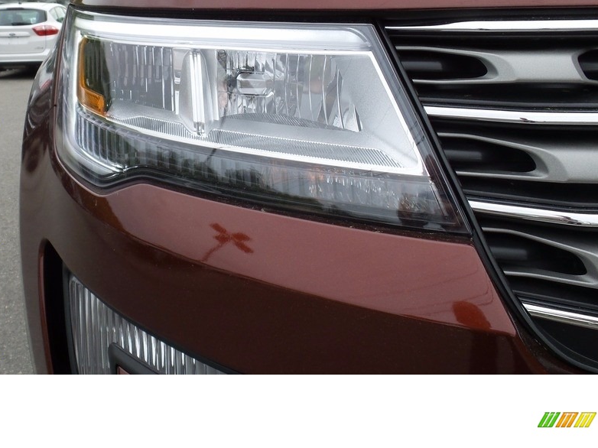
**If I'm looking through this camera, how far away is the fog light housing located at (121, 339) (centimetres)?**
around 112.4 cm

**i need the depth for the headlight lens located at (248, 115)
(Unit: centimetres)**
around 107.3 cm

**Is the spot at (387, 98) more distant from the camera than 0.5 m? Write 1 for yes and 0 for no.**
1

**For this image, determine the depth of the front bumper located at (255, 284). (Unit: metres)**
around 0.984 m

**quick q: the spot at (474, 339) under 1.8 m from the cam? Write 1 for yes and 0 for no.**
1

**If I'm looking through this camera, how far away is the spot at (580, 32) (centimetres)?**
around 95.3 cm

